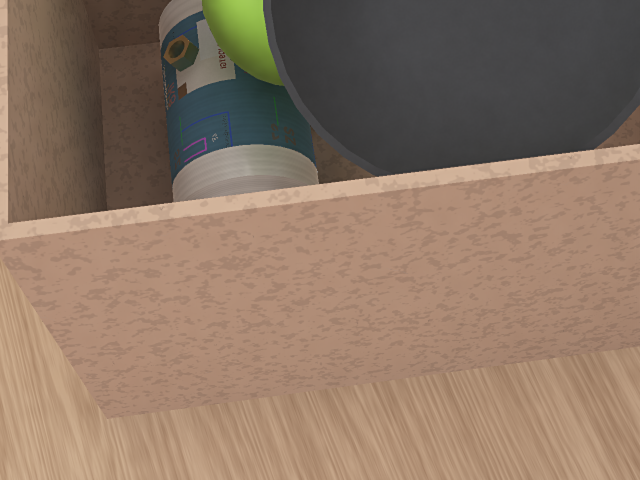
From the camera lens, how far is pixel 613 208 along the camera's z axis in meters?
0.329

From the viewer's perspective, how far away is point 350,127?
1.226ft

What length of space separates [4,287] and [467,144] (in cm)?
22.9

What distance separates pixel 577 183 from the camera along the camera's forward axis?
31.0 cm

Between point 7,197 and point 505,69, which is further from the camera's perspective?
point 505,69

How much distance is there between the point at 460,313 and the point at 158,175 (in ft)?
0.579

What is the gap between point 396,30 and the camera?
38.3 centimetres

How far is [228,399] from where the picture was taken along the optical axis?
1.455ft

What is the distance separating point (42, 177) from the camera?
1.149 feet

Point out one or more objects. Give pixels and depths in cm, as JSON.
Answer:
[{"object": "nut", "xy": [181, 53], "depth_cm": 44.5}]

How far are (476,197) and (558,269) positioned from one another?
0.238 ft

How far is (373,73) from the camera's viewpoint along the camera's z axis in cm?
38.4

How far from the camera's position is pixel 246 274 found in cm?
33.5

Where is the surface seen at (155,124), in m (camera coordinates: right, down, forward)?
(-0.081, -0.057, 0.508)

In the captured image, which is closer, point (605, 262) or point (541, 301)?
point (605, 262)

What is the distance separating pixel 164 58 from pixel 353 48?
0.394ft

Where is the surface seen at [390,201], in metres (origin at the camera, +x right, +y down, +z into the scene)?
(0.021, -0.011, 0.304)
